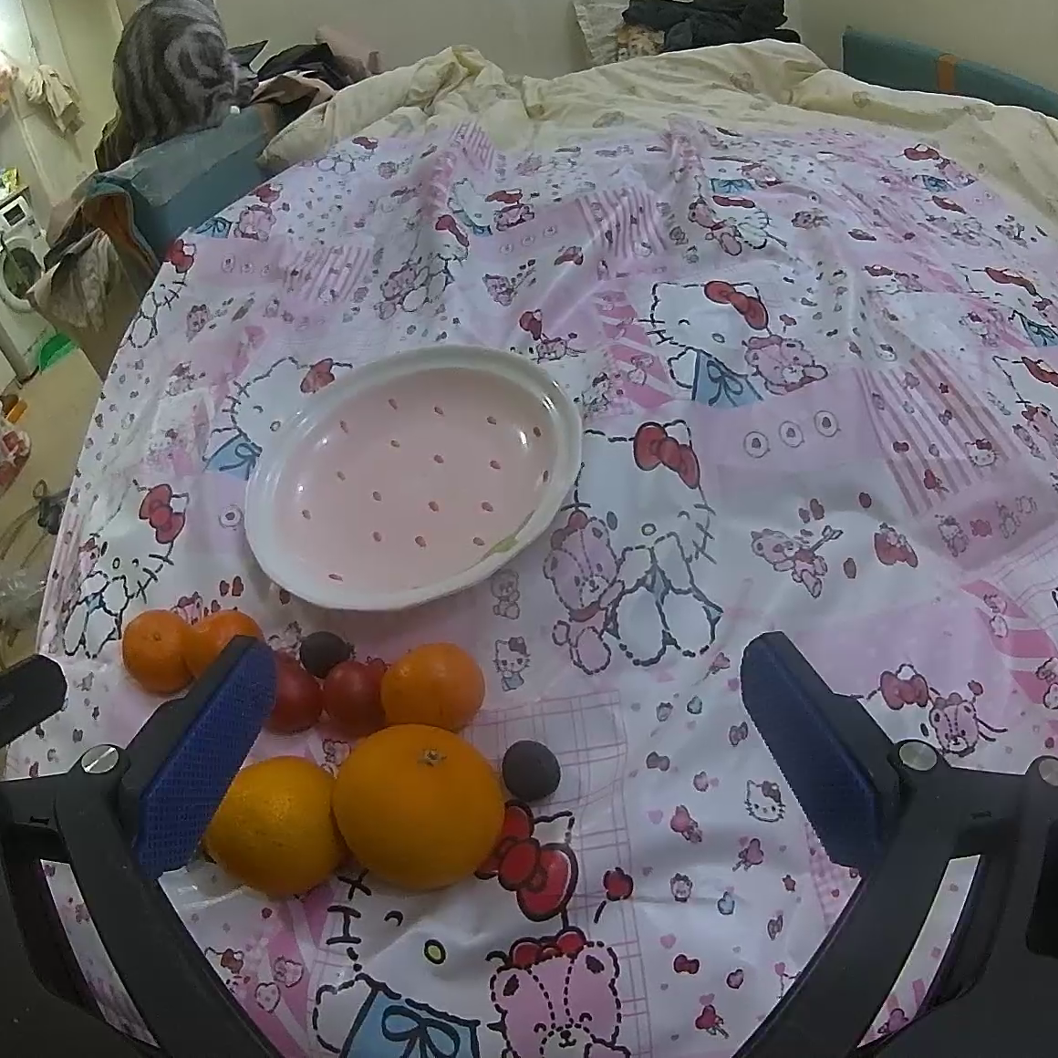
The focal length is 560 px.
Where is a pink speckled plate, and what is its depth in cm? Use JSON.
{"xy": [295, 537], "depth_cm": 30.2}
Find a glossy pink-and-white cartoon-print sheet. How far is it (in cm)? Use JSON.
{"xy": [851, 439], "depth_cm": 27.8}
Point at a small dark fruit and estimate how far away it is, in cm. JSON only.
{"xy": [530, 770], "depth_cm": 19.6}
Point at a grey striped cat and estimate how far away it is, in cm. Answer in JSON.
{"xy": [171, 68], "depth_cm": 47.4}
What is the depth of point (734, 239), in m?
0.418
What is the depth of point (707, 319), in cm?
35.5
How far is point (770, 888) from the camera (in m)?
0.145
